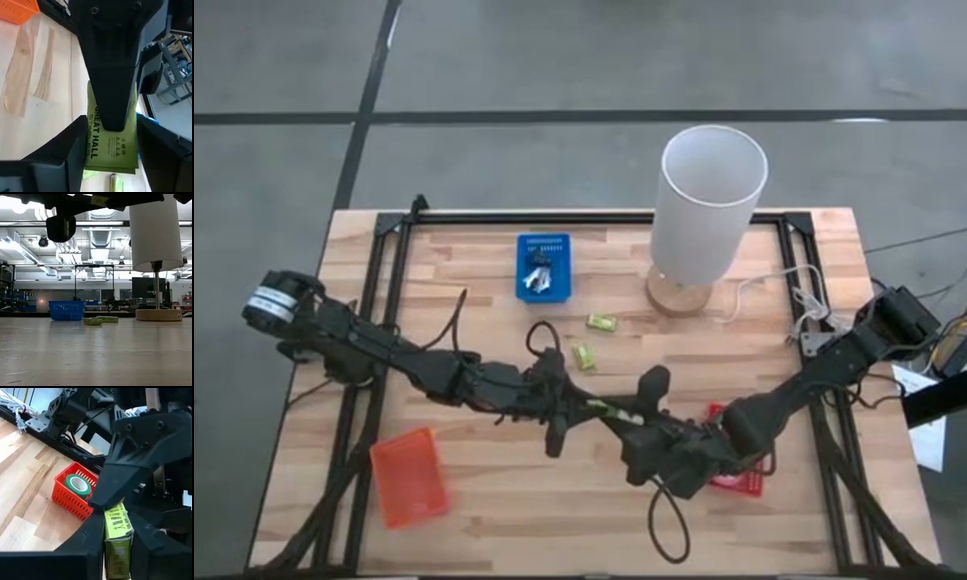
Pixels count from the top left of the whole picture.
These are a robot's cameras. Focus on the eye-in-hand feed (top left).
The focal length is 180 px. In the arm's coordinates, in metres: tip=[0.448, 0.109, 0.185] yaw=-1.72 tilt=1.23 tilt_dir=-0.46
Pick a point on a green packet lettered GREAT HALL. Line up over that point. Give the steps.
Green packet lettered GREAT HALL: pixel (110, 144)
Going straight down, the gripper lands at: (115, 124)
Error right in the image ≈ -0.008 m
Error up in the image ≈ -0.017 m
Image right, in the arm's axes = (cos(yaw), sin(yaw)) = (cos(-1.72), sin(-1.72)) = (-0.149, -0.989)
Image up, in the arm's axes = (-sin(yaw), cos(yaw)) = (0.989, -0.149)
Move = error right × image right + error up × image up = -0.008 × (-0.149, -0.989) + (-0.017) × (0.989, -0.149) = (-0.016, 0.010) m
Goal = tip + move = (0.448, 0.109) + (-0.016, 0.010) = (0.432, 0.119) m
Length of the move = √((-0.016)² + 0.010²) = 0.019 m
Lined up to begin with (within 0.02 m)? 0.019 < 0.02, so yes
